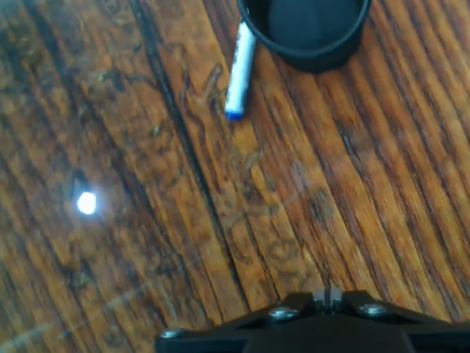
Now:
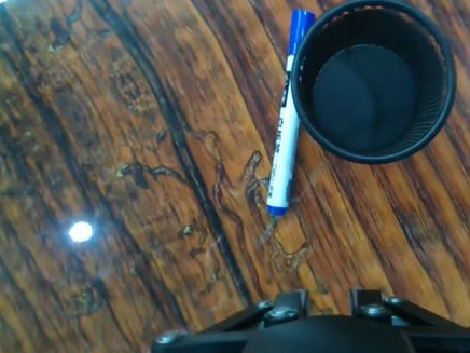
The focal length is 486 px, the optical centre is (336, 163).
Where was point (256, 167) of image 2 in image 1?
[217, 78]
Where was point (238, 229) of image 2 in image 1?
[200, 131]
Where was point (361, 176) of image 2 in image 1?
[308, 91]
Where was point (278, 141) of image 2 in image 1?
[236, 53]
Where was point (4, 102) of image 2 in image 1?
[4, 10]
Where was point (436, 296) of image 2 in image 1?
[367, 197]
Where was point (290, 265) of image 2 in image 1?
[244, 166]
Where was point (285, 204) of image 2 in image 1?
[240, 109]
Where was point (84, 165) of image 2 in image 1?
[71, 69]
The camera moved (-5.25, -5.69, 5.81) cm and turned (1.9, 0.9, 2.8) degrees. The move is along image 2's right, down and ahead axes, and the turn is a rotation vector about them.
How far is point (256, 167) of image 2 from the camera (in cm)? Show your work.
In image 1: (217, 78)
Lens distortion: small
Without the rotation = (217, 78) rotated by (-1.9, -0.9, -2.8) degrees = (206, 100)
Shift in y = 100 - 167 = -67 px
Pixels from centre = 100 - 163 = -63 px
Depth = (focal length × move down - pixels from centre × move ahead) / shift = (486 × (-5.69) - (-63) × 5.81) / (-67) = (-2765.34 - (-366.03)) / (-67) = -2399.31 / (-67) = 35.8 cm
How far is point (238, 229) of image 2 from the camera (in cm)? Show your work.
In image 1: (200, 131)
Lens distortion: small
Without the rotation = (200, 131) rotated by (-1.9, -0.9, -2.8) degrees = (191, 154)
Shift in y = 154 - 229 = -75 px
Pixels from centre = 154 - 163 = -9 px
Depth = (focal length × move down - pixels from centre × move ahead) / shift = (486 × (-5.69) - (-9) × 5.81) / (-75) = (-2765.34 - (-52.29)) / (-75) = -2713.05 / (-75) = 36.2 cm
